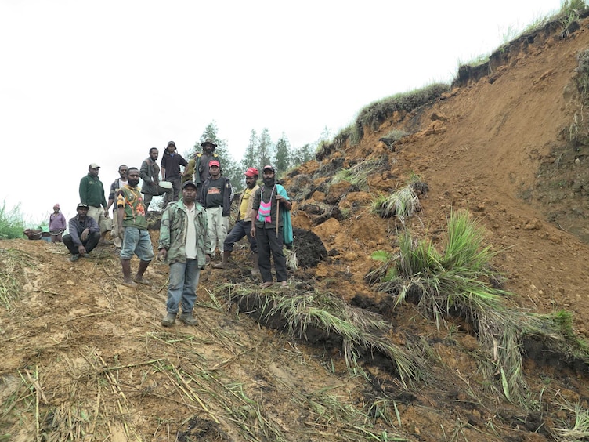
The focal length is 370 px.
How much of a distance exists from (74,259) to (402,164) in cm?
695

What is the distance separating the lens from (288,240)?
16.6 feet

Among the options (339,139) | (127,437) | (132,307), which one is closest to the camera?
(127,437)

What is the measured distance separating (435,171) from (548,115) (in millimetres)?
2469

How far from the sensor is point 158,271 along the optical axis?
6.21m

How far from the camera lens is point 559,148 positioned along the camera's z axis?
6.73 m

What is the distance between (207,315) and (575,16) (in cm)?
1088

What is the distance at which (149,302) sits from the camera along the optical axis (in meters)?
4.85

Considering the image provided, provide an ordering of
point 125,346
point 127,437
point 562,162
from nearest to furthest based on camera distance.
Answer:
point 127,437 < point 125,346 < point 562,162

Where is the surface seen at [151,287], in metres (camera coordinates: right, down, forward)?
(-2.09, 0.97, 5.44)

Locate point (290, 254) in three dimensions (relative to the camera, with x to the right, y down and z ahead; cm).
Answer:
(-5, 55, 617)

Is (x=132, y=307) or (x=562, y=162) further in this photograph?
(x=562, y=162)

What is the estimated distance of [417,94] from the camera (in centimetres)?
1198

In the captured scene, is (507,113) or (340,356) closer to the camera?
(340,356)

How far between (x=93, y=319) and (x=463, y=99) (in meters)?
10.4

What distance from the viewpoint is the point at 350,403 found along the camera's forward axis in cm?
340

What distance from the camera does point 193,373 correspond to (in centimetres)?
342

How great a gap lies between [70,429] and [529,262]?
5814 mm

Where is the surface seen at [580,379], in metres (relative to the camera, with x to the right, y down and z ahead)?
(3.14, 1.74, 3.97)

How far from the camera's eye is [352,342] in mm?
3944

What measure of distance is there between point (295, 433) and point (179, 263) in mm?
2155

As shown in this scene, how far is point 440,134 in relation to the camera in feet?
31.1

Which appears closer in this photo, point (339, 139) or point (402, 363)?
point (402, 363)
